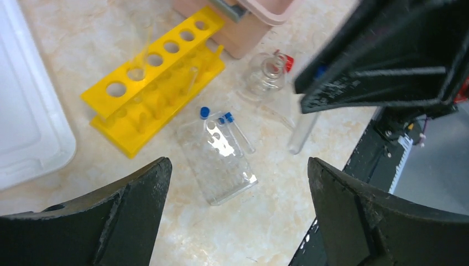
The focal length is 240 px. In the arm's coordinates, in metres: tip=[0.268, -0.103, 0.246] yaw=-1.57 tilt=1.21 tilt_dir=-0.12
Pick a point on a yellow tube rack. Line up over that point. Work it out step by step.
Yellow tube rack: at (135, 113)
Where the gripper would land: (189, 192)
Offset right in the picture ≈ -0.090 m
Offset up in the picture ≈ 0.110 m
Picture right, in the arm's axes = (cos(yaw), sin(yaw)) = (cos(-1.57), sin(-1.57)) = (0.001, -1.000)
Picture up, in the arm's axes = (-sin(yaw), cos(yaw)) = (1.000, 0.001)
Move = offset right × picture right + offset up × picture up = -0.090 × (0.001, -1.000) + 0.110 × (1.000, 0.001) = (0.110, 0.090) m
Target = tip + move = (0.268, -0.103) + (0.110, 0.090) = (0.378, -0.013) m
Length of the move = √(0.110² + 0.090²) = 0.142 m
Already lined up (within 0.02 m)? 0.142 ≥ 0.02, so no
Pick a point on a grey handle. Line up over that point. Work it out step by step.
Grey handle: at (233, 11)
Where the gripper would land: (189, 192)
Offset right in the picture ≈ 0.027 m
Offset up in the picture ≈ 0.235 m
Picture right, in the arm's axes = (cos(yaw), sin(yaw)) = (cos(-1.57), sin(-1.57)) = (0.001, -1.000)
Picture up, in the arm's axes = (-sin(yaw), cos(yaw)) = (1.000, 0.001)
Move = offset right × picture right + offset up × picture up = 0.027 × (0.001, -1.000) + 0.235 × (1.000, 0.001) = (0.235, -0.027) m
Target = tip + move = (0.268, -0.103) + (0.235, -0.027) = (0.503, -0.130) m
Length of the move = √(0.235² + (-0.027)²) = 0.237 m
Already lined up (within 0.02 m)? 0.237 ≥ 0.02, so no
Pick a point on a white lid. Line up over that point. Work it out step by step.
White lid: at (38, 145)
Where the gripper would land: (189, 192)
Offset right in the picture ≈ -0.199 m
Offset up in the picture ≈ 0.050 m
Picture right, in the arm's axes = (cos(yaw), sin(yaw)) = (cos(-1.57), sin(-1.57)) = (0.001, -1.000)
Picture up, in the arm's axes = (-sin(yaw), cos(yaw)) = (1.000, 0.001)
Move = offset right × picture right + offset up × picture up = -0.199 × (0.001, -1.000) + 0.050 × (1.000, 0.001) = (0.050, 0.199) m
Target = tip + move = (0.268, -0.103) + (0.050, 0.199) = (0.318, 0.096) m
Length of the move = √(0.050² + 0.199²) = 0.205 m
Already lined up (within 0.02 m)? 0.205 ≥ 0.02, so no
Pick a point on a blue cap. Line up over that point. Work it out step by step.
Blue cap: at (204, 110)
Where the gripper would land: (189, 192)
Offset right in the picture ≈ 0.012 m
Offset up in the picture ≈ 0.126 m
Picture right, in the arm's axes = (cos(yaw), sin(yaw)) = (cos(-1.57), sin(-1.57)) = (0.001, -1.000)
Picture up, in the arm's axes = (-sin(yaw), cos(yaw)) = (1.000, 0.001)
Move = offset right × picture right + offset up × picture up = 0.012 × (0.001, -1.000) + 0.126 × (1.000, 0.001) = (0.126, -0.012) m
Target = tip + move = (0.268, -0.103) + (0.126, -0.012) = (0.394, -0.115) m
Length of the move = √(0.126² + (-0.012)²) = 0.127 m
Already lined up (within 0.02 m)? 0.127 ≥ 0.02, so no
